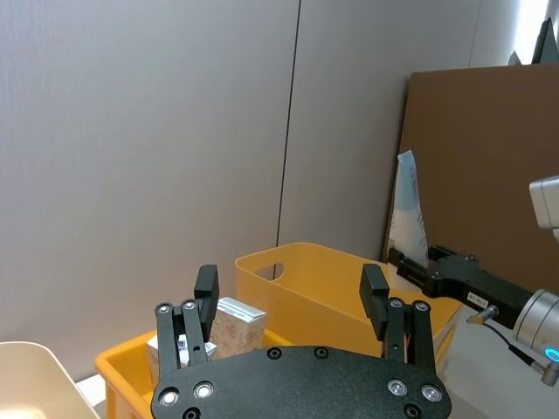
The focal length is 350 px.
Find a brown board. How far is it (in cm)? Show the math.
Position in the image: (480, 131)
Endpoints: (479, 69), (479, 257)
Span in pixels = 257 - 69 = 188 px
Physical span ≈ 43.3 cm
Depth = focal length × physical span / span in pixels = 350 × 43.3 / 188 = 80.6 cm
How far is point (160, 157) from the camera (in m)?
0.43
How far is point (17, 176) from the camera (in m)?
0.32
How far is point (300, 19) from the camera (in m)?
0.56
